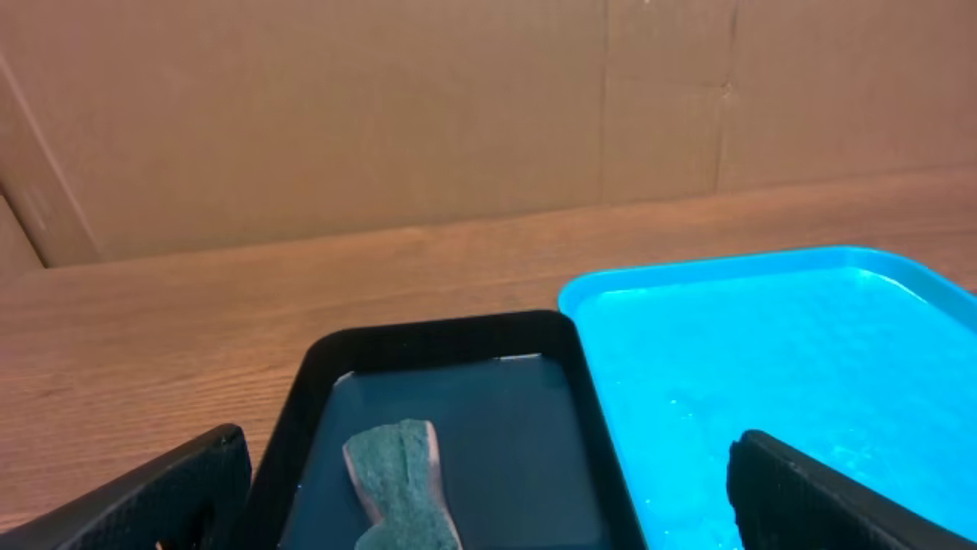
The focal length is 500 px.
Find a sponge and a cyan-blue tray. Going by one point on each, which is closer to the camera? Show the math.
Sponge: pixel (388, 452), depth: about 27.7 cm
Cyan-blue tray: pixel (802, 344), depth: about 36.1 cm
Depths: 27.7 < 36.1
Closer: sponge
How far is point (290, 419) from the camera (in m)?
0.303
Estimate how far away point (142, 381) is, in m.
0.404
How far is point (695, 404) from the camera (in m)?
0.323
